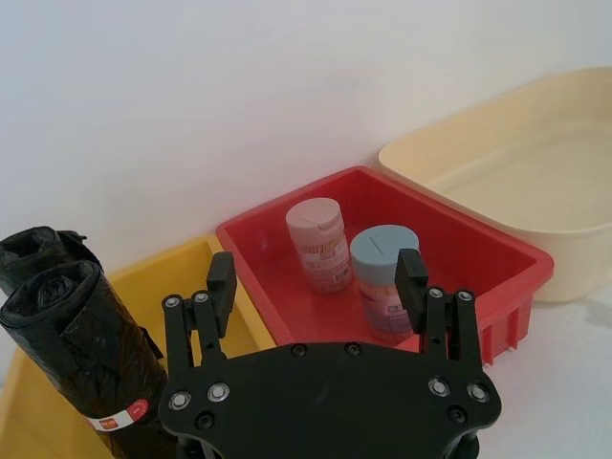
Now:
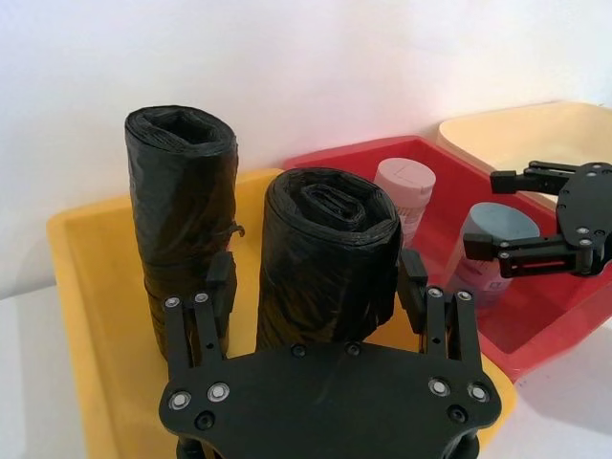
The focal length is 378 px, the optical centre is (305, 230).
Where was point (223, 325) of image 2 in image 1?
on the gripper
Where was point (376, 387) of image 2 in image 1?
on the gripper
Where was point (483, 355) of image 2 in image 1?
hidden
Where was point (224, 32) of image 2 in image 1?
[113, 146]
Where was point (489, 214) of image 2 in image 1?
[370, 240]
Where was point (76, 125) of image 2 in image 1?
hidden
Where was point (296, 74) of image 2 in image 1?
[195, 154]
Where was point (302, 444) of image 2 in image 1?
on the gripper
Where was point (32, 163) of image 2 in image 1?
out of view
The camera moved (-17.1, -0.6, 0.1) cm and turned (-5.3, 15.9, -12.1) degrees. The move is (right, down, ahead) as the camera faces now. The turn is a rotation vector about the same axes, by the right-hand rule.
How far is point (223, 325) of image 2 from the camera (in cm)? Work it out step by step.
In image 1: it moves with the camera, so can't triangulate
Depth ≈ 14.7 cm
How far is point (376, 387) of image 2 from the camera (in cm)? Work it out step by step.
In image 1: it moves with the camera, so can't triangulate
Depth ≈ 10.6 cm
